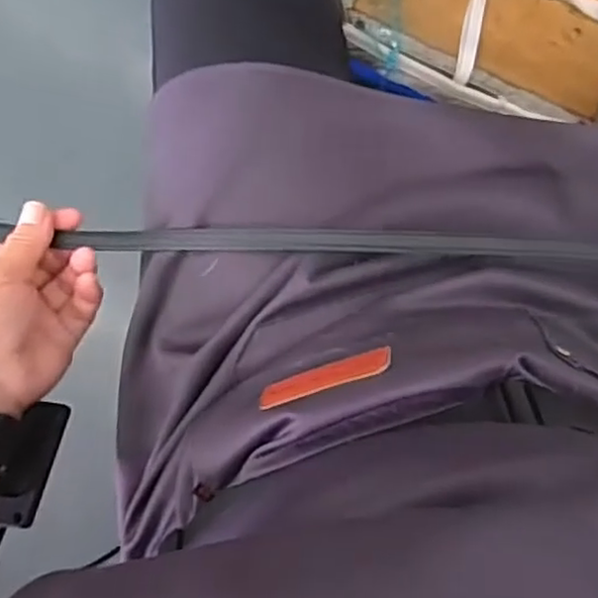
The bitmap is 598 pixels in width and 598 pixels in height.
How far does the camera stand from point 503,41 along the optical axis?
62.2 cm

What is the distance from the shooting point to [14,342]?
38.5cm

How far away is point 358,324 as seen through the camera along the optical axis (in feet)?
1.218

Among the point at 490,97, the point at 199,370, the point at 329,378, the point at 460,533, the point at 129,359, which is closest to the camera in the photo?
the point at 460,533

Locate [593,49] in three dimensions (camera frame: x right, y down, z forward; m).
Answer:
(0.306, -0.261, 0.619)

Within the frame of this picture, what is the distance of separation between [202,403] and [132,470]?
82 millimetres

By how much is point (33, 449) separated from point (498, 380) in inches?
10.56

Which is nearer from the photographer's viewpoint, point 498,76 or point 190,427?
point 190,427

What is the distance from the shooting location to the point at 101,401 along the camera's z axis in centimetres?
44.5

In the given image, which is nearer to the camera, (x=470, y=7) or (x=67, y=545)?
(x=67, y=545)

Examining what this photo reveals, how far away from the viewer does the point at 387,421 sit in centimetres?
32.3

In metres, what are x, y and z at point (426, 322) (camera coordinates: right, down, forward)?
(0.072, 0.013, 0.359)

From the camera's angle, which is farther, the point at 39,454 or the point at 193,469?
the point at 39,454

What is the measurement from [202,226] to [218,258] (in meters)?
0.022

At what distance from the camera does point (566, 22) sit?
0.616m

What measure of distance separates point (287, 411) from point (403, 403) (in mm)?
57

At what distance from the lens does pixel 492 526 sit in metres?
0.179

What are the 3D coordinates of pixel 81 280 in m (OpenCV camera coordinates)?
(-0.128, -0.013, 0.420)

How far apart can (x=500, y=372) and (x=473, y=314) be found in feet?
0.210

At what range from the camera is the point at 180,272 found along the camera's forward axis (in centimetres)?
40.8

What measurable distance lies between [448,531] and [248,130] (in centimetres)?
28.9

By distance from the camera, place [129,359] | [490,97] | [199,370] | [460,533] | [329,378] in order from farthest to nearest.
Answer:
1. [490,97]
2. [129,359]
3. [199,370]
4. [329,378]
5. [460,533]

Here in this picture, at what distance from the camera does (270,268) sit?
0.389 m
